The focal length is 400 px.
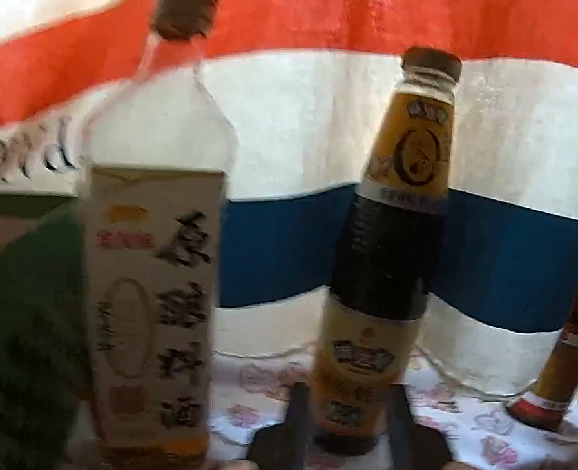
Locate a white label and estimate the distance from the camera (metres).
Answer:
(152, 313), 0.163 metres

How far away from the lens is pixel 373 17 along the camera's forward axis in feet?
0.62

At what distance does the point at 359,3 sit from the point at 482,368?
0.21 m

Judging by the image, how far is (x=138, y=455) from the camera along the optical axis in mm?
178

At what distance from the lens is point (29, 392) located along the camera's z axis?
0.14 metres

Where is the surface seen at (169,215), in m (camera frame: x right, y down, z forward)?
(-0.048, -0.009, 0.156)

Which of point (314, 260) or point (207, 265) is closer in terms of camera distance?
point (207, 265)

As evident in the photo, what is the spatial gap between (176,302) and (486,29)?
0.687ft

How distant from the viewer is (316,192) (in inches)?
8.43

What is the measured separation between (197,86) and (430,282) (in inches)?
6.21

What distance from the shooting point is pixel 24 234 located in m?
0.14

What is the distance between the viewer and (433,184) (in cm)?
19.3

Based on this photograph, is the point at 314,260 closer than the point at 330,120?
No

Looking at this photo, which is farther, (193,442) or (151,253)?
(193,442)

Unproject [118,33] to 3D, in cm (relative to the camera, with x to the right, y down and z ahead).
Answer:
(-9.7, -11.4, 18.7)

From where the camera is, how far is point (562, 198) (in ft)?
0.53

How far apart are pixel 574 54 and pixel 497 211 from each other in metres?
0.10

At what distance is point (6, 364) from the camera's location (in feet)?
0.42
